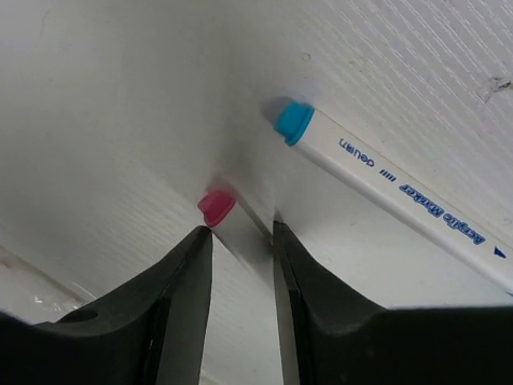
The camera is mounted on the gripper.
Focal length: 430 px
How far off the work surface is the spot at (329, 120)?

0.0 cm

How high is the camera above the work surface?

11.4 cm

